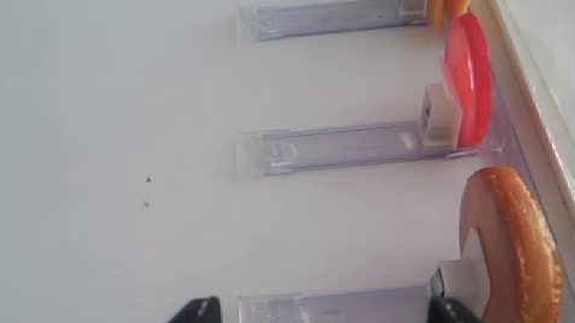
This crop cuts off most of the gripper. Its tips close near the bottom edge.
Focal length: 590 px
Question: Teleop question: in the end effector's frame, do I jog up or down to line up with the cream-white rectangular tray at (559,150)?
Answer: down

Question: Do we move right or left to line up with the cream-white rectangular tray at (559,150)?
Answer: right

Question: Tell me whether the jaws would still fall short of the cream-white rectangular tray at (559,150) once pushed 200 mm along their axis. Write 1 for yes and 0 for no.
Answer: 1

